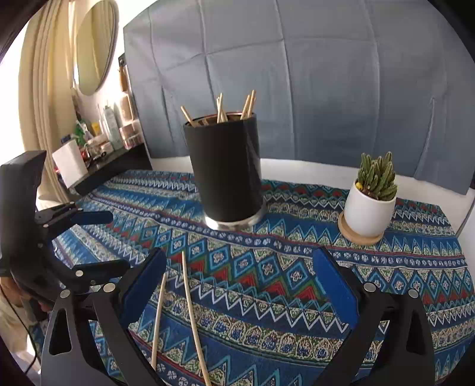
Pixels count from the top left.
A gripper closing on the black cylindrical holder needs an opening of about 99 mm.
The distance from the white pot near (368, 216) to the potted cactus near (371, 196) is 27 mm.
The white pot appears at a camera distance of 194 mm.
